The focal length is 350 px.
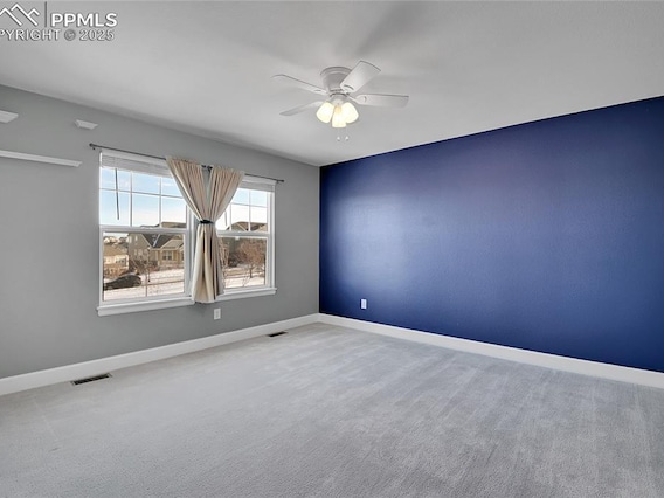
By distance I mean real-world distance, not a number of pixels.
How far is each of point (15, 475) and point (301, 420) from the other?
1.54 m

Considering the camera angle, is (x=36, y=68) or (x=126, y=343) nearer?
(x=36, y=68)

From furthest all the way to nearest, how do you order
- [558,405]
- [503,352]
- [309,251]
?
[309,251] > [503,352] > [558,405]

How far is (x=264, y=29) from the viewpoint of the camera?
214 centimetres

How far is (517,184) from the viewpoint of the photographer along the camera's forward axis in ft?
12.3

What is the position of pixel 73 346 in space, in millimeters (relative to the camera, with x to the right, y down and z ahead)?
(-2350, 889, 3294)

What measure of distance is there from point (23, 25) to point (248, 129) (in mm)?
1976

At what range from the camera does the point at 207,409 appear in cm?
262

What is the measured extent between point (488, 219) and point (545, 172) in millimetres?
737

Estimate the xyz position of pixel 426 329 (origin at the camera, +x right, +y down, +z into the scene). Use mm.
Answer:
(1210, 1027, 4465)

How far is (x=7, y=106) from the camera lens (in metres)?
2.97

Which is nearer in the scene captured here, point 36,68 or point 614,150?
point 36,68

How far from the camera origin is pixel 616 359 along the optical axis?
3130 millimetres

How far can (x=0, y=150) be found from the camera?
9.57 feet

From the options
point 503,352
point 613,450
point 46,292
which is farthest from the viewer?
point 503,352

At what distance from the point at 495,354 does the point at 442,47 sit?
10.3 ft

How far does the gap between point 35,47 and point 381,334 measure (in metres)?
4.38

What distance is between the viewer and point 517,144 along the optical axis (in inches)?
147

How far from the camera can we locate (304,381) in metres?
3.14

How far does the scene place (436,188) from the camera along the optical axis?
14.4ft

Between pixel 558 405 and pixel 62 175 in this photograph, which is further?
pixel 62 175

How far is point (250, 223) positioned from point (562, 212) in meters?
3.71

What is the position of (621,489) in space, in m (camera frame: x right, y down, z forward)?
(1.45, 1.21, 1.71)
